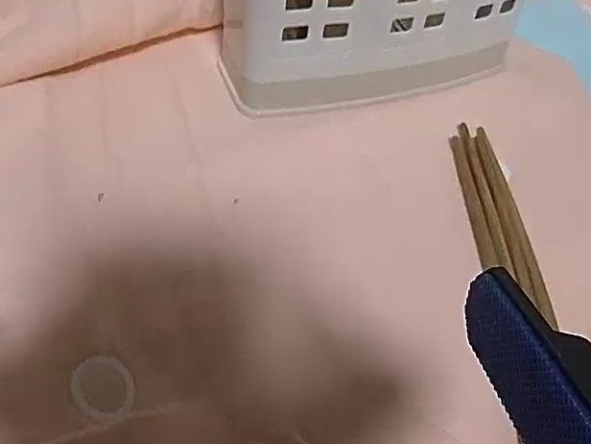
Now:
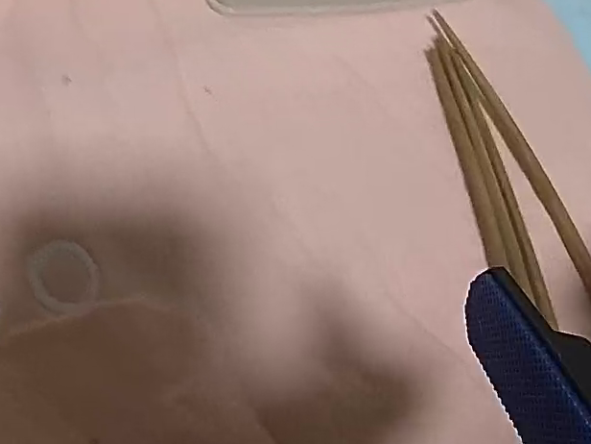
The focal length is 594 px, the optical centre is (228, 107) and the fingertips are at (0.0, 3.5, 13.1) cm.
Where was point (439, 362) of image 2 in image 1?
out of view
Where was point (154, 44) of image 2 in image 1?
[183, 153]
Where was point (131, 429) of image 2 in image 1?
out of view
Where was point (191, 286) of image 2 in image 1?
[219, 392]
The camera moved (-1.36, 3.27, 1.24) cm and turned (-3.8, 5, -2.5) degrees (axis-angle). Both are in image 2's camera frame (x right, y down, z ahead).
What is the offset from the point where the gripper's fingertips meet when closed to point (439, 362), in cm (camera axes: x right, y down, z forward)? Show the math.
Match in image 1: out of view, so can't triangulate
Depth ~ 19.0 cm
Right of the camera ~ 7.6 cm
Down from the camera ~ 9.2 cm
Offset = (right, down, depth) - fingertips = (7.6, 9.2, 19.0) - (0.0, 3.5, 13.1) = (7.6, 5.7, 5.9) cm
Is that point where the fingertips would close? no
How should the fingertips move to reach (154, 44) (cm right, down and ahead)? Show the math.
Match in image 1: (183, 153)
Lens distortion: small
With the camera's turn undone = (183, 153) rotated by (3.8, -5, 2.5) degrees = (129, 111)
Disparity in y = 111 - 44 = 67 px
Pixels from centre = 111 - 107 = 4 px
Depth = (focal length * move down - pixels from centre * move ahead) / disparity = (594 * 3.27 - 4 * 1.24) / 67 = (1942.38 - 4.96) / 67 = 1937.42 / 67 = 28.9 cm
Right of the camera = (x - centre x) * depth / focal length = (154 - 228) * 28.9 / 594 = -3.6 cm
Down from the camera = (y - centre y) * depth / focal length = (44 - 107) * 28.9 / 594 = -3.1 cm
Offset = (right, down, depth) - fingertips = (-3.6, -3.1, 28.9) - (0.0, 3.5, 13.1) = (-3.6, -6.6, 15.8) cm
Is that point where the fingertips would close? no
